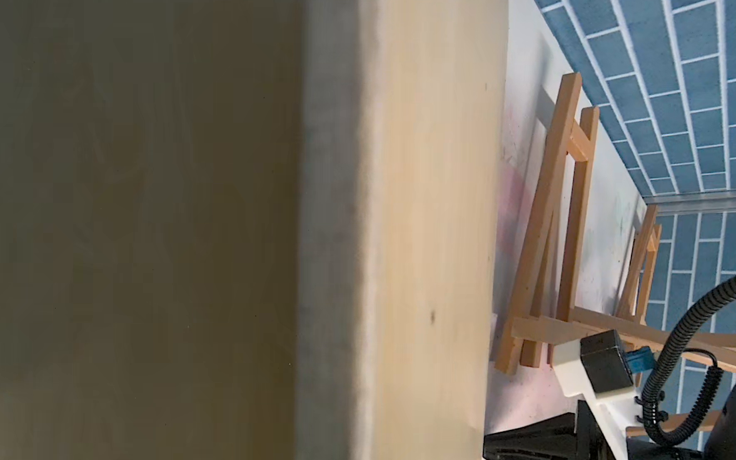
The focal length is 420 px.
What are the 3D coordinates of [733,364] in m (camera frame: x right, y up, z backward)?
(0.422, -0.145, -0.455)

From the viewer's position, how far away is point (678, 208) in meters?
0.91

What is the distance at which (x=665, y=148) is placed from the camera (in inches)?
28.43

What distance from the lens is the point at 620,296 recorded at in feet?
2.43

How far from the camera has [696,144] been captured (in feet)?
2.28

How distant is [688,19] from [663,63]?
2.85 inches

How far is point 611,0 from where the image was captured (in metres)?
0.46

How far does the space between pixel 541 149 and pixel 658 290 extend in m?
0.67

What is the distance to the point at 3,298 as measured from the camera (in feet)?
0.42

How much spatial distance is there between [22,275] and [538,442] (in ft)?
1.13

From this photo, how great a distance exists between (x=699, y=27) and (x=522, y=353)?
1.211 feet

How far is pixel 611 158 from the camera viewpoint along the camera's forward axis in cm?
65.8

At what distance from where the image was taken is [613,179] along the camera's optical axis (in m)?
0.67

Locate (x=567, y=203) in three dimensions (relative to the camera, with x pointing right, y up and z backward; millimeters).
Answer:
(235, 26, -500)

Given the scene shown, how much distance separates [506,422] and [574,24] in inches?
15.98

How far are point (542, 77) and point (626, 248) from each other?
1.580 ft

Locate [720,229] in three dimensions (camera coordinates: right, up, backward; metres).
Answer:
(0.737, -0.003, -0.867)

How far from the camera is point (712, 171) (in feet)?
2.57
